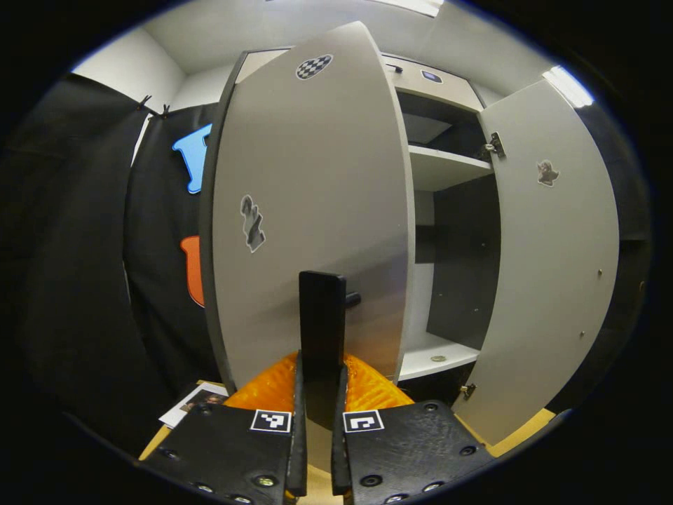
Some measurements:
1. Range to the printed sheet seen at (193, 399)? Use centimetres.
43.9
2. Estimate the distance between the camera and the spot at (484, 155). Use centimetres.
32.8
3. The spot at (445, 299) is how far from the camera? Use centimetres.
51.8
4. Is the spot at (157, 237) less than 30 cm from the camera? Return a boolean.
False
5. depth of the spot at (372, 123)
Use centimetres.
15.1
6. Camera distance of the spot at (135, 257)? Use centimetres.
59.2
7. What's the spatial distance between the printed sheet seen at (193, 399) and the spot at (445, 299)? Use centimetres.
81.4
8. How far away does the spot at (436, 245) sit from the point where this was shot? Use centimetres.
57.4
